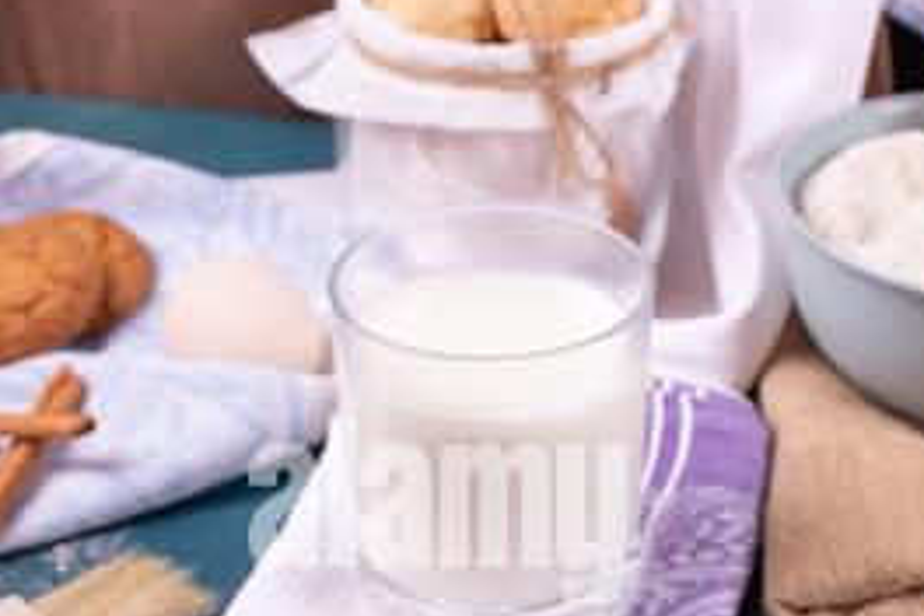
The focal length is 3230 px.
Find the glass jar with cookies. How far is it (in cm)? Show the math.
Position in the image: (498, 78)
Opposite edges: (257, 57), (677, 85)
Size in the image = √((677 - 257)² + (85 - 57)²) = 421 px
Real size ≈ 12.0 cm
Distance from the camera = focal length · real size / size in the image = 3230 · 12.0 / 421 = 92.1 cm
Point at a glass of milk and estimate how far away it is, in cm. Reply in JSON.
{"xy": [495, 411], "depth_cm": 78.4}
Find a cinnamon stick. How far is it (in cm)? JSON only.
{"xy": [15, 463], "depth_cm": 87.9}
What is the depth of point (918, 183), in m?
0.890
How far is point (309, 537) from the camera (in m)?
0.845
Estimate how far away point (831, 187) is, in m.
0.888
